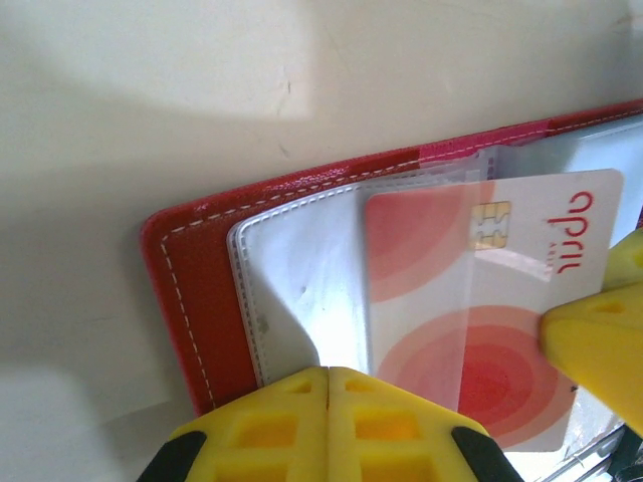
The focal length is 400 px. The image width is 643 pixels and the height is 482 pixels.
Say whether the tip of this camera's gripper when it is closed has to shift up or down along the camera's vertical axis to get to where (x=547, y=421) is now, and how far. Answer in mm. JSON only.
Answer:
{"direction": "down", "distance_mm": 18}

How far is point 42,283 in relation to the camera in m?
0.063

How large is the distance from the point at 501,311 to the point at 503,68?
0.058 m

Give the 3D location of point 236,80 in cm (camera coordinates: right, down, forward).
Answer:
(-1.4, -2.6, 6.5)

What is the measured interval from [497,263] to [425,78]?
0.148 ft

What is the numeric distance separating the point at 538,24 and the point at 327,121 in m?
0.058

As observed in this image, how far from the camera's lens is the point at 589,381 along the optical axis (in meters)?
0.091

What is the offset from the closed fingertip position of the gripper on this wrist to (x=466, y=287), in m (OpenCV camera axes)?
(0.033, -0.024, 0.001)

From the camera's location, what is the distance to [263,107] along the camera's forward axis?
6.9 centimetres

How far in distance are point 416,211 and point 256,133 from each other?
0.037 m

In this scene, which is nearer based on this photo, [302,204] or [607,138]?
[302,204]

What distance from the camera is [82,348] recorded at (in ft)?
0.230

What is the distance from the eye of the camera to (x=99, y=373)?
7.3 cm

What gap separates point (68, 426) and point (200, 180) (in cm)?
5.4

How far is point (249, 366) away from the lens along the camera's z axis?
0.275 feet

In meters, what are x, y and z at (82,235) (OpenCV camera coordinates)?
(-0.038, -0.001, 0.063)

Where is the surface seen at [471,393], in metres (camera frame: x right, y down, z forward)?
(0.042, 0.043, 0.110)

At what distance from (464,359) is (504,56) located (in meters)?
0.075

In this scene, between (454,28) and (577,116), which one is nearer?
(454,28)

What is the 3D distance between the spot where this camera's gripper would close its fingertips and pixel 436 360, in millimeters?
30

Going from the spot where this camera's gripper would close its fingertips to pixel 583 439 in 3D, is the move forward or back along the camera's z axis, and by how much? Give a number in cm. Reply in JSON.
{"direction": "forward", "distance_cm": 12.8}

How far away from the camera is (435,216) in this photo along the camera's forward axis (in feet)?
0.278

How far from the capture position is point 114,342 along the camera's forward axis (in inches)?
2.85

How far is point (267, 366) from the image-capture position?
8.6 cm

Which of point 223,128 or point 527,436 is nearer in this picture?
point 223,128
